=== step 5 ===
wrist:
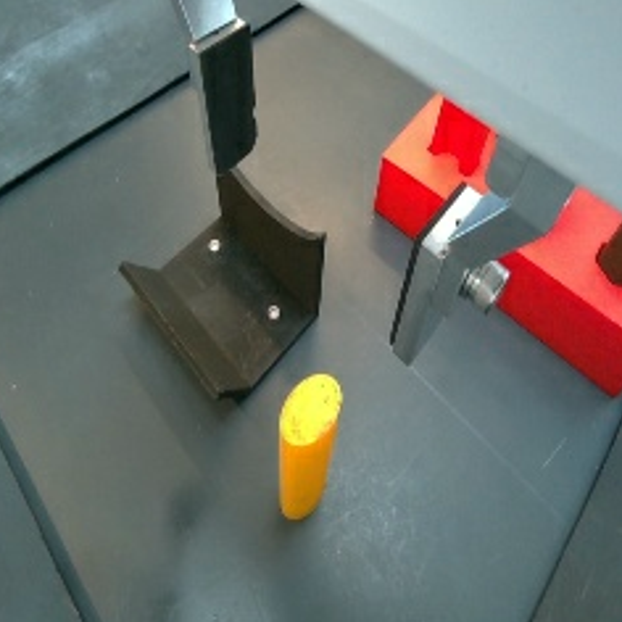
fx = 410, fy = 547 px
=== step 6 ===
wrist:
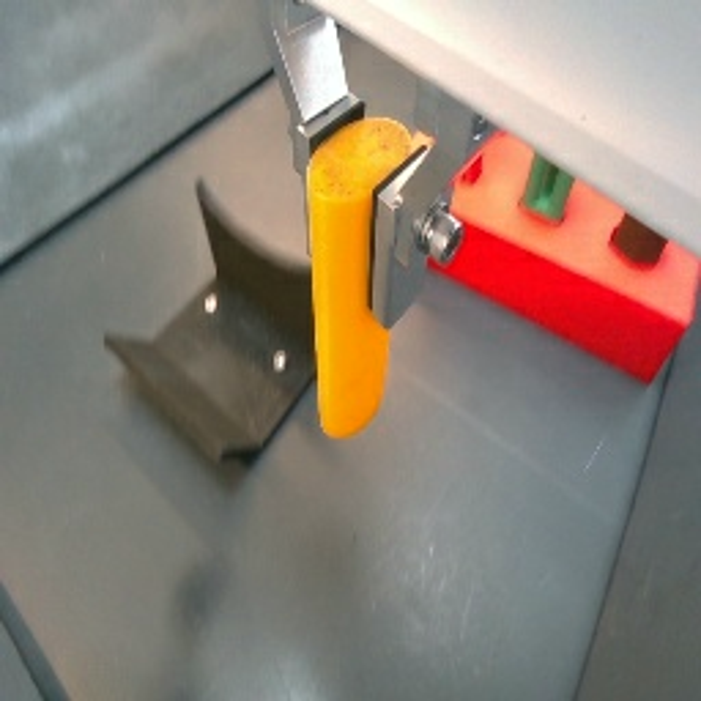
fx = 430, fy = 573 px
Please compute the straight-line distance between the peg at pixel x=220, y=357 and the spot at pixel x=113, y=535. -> Approx. 11.3 cm
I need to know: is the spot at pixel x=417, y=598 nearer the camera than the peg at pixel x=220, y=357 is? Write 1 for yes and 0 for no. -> 1
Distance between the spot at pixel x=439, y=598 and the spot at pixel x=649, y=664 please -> Approx. 10.0 cm
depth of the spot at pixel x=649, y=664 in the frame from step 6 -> Approx. 20.0 cm
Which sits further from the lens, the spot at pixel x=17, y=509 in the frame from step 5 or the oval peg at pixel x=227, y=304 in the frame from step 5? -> The oval peg at pixel x=227, y=304 in the frame from step 5
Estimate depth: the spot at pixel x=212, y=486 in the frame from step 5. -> Approx. 28.0 cm
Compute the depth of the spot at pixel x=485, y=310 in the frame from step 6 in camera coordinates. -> Approx. 34.8 cm
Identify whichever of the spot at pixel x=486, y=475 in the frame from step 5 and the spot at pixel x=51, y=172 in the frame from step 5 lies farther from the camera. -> The spot at pixel x=51, y=172 in the frame from step 5
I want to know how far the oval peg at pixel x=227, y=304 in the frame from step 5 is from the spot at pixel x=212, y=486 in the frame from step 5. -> Approx. 11.1 cm
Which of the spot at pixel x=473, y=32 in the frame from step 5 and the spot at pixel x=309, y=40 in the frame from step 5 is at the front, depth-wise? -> The spot at pixel x=473, y=32 in the frame from step 5
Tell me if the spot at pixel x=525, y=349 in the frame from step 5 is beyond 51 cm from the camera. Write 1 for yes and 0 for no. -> 0
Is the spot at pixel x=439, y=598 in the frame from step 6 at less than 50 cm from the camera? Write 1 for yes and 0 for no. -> 1
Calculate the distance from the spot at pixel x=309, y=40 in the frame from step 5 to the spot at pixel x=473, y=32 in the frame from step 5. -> Approx. 51.8 cm
